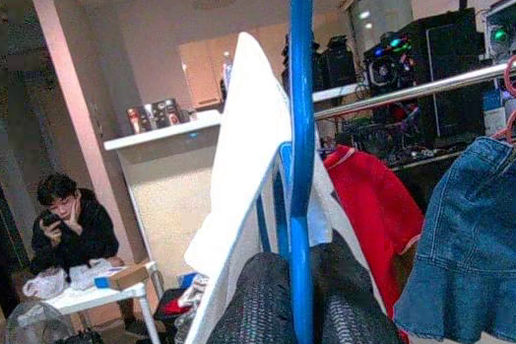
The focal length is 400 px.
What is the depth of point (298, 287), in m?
0.070
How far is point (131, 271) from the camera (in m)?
1.504
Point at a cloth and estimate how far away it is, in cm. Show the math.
Position in the image: (492, 272)
Edges: (484, 138), (484, 331)
Size in the image = 331 − 138 = 193 px
Physical size ≈ 32.8 cm
Depth = focal length × physical size / size in the image = 400 × 32.8 / 193 = 68.0 cm
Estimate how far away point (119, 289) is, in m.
1.478
